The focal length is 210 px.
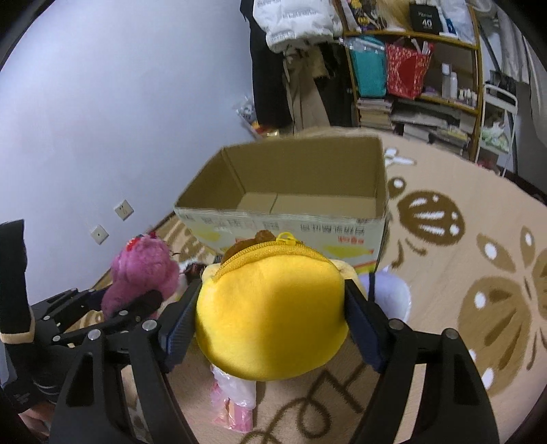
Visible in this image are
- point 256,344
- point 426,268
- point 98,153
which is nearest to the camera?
point 256,344

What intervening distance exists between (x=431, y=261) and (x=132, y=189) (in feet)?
4.011

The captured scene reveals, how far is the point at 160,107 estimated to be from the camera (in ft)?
2.767

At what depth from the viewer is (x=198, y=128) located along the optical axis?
1.036 meters

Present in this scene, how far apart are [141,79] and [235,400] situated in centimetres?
122.0

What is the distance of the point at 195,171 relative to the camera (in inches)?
45.27

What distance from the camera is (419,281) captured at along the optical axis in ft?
0.667

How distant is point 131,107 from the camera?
741 mm

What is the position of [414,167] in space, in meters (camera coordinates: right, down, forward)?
(0.277, -0.116, 0.333)

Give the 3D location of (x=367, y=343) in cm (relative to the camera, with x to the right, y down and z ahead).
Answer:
(3.8, 4.7, 7.0)

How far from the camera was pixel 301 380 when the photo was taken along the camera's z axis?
174 mm

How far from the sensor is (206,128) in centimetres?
107.0

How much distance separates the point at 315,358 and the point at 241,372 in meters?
0.038

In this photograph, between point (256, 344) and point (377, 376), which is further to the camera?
point (377, 376)

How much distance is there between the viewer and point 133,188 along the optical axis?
3.067 ft

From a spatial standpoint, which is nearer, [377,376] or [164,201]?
[377,376]

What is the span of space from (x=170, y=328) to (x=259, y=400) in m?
0.177
